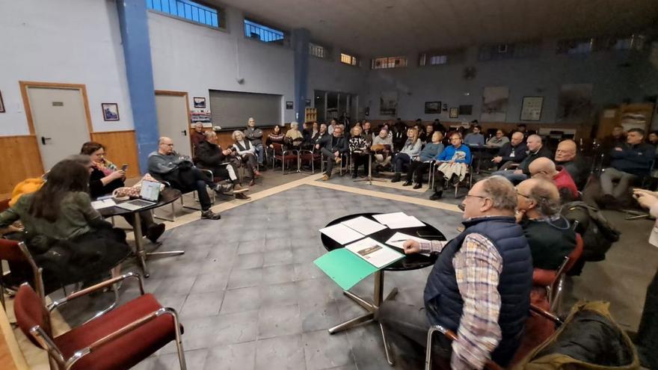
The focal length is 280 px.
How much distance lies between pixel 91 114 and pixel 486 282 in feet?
22.8

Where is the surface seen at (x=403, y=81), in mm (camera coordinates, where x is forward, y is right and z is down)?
(12359, 3242, -4528)

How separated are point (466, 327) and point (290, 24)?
367 inches

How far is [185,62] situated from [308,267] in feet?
20.5

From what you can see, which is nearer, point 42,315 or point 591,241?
point 42,315

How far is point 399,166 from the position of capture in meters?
6.20

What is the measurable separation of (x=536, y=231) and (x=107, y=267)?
2773 mm

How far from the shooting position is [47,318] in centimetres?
120

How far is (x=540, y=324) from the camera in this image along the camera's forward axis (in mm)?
1361

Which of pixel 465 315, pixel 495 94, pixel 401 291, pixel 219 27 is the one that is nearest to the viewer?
pixel 465 315

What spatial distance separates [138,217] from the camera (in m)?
2.68

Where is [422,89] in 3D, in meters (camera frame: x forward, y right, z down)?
(11.98, 3.96, -4.04)

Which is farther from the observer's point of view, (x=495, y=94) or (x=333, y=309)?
(x=495, y=94)

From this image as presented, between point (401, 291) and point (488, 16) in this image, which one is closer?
point (401, 291)

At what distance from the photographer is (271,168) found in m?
7.55

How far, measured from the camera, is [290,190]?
536 centimetres

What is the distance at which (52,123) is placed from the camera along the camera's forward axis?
5066 mm

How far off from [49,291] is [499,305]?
2.60 metres

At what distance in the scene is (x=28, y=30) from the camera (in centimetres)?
457

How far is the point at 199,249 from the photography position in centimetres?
309

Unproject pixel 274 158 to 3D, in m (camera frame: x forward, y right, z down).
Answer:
(7.23, -1.40, -0.69)

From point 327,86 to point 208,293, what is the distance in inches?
392

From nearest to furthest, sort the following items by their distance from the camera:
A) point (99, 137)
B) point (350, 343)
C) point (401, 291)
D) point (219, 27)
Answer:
point (350, 343) < point (401, 291) < point (99, 137) < point (219, 27)
